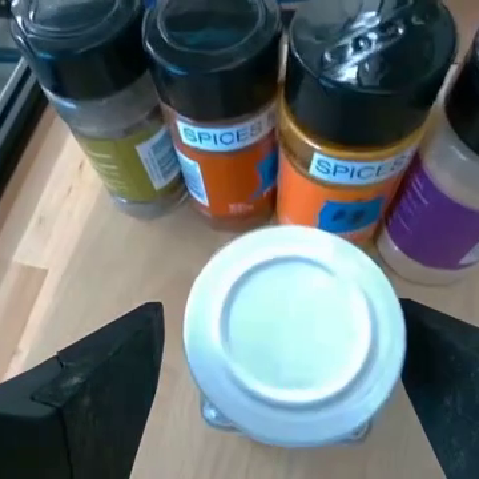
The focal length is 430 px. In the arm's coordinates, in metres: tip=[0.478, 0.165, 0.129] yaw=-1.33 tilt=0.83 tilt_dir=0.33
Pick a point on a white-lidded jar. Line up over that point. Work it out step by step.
White-lidded jar: pixel (290, 333)
Spot straight below the gripper: (273, 318)
Gap right in the image ≈ 0.004 m
Gap up in the image ≈ -0.010 m
Image right, in the arm's axes = (cos(yaw), sin(yaw)) = (cos(-1.33), sin(-1.33)) = (0.238, -0.971)
Image up, in the arm's axes = (-sin(yaw), cos(yaw)) = (0.971, 0.238)
Move = gap right · image right + gap up · image up = 0.004 · (0.238, -0.971) + (-0.010) · (0.971, 0.238) = (-0.009, -0.006) m
Goal = tip + move = (0.478, 0.165) + (-0.009, -0.006) = (0.469, 0.159) m
Distance to move = √((-0.009)² + (-0.006)²) = 0.011 m
Lined up already (within 0.02 m)? 0.011 < 0.02, so yes
